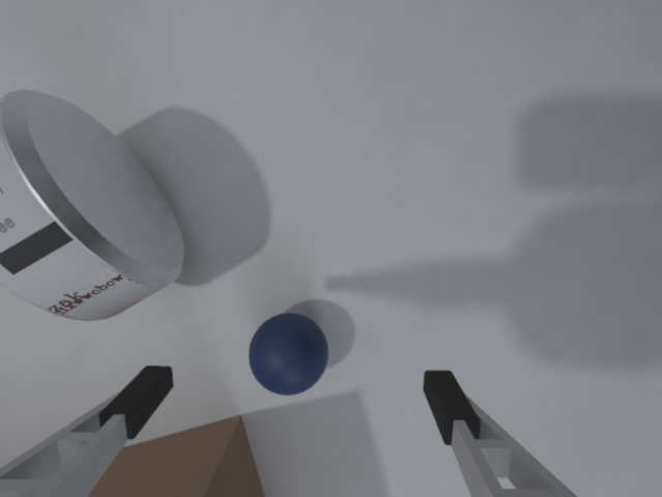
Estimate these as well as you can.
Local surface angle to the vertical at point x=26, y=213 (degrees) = 80
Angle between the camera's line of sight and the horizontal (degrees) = 88
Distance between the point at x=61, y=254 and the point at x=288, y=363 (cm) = 9.0
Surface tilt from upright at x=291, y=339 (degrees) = 53
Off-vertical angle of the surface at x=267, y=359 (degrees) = 64
